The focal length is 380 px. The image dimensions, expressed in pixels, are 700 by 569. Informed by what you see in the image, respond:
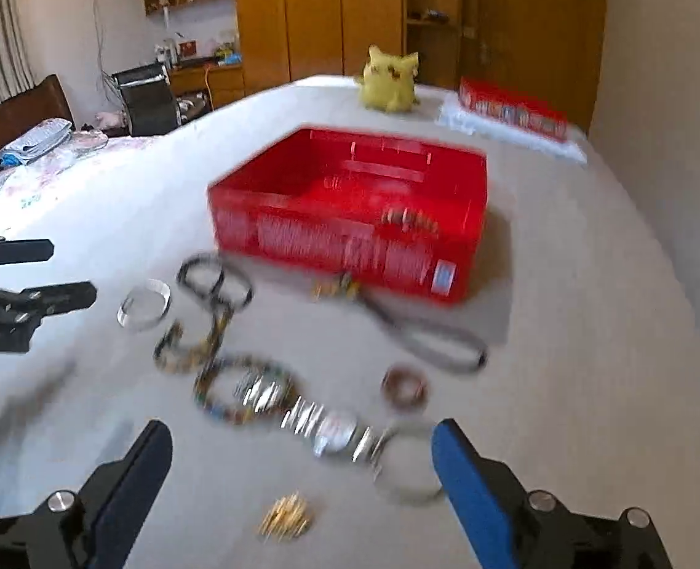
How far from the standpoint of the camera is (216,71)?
7.602ft

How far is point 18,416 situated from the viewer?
197mm

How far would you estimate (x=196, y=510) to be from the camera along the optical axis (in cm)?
17.2

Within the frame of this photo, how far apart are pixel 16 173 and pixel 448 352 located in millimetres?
2369

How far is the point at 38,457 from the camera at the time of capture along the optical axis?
176mm

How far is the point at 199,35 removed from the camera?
266.1 centimetres

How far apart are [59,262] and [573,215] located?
69.4cm

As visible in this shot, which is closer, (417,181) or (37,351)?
(37,351)

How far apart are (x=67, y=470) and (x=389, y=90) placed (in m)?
0.86

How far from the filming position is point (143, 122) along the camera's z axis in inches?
85.83

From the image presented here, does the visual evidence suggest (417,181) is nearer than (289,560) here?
No

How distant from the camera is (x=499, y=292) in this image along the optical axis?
0.33 meters

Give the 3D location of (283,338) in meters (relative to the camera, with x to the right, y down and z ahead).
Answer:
(-0.050, 0.041, 0.277)

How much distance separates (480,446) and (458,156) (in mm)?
349

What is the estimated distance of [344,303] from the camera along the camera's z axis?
0.31 meters

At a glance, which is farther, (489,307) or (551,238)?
(551,238)

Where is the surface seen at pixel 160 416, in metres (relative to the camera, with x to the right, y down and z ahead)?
(-0.125, 0.087, 0.218)

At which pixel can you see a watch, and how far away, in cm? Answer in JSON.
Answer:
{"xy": [331, 431], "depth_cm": 21.5}
